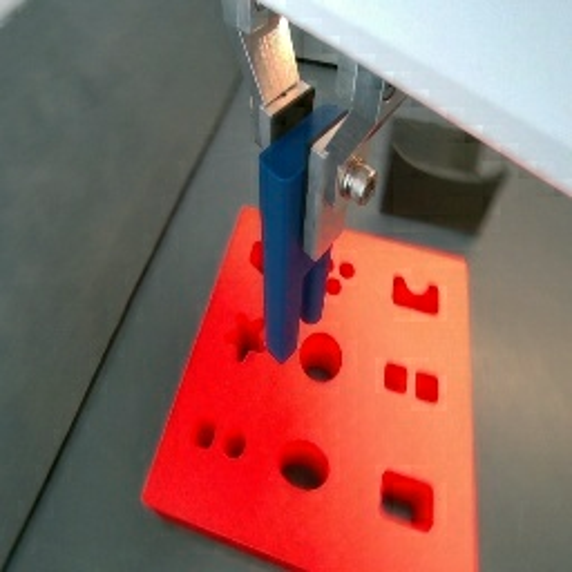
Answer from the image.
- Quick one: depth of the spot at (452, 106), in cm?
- 6.8 centimeters
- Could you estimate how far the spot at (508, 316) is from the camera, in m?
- 0.363 meters
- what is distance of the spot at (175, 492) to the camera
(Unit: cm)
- 25.0 centimeters
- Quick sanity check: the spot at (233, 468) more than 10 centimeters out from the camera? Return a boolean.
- true
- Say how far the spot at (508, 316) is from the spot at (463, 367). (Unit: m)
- 0.120 meters
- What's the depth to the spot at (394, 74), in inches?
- 2.9 inches
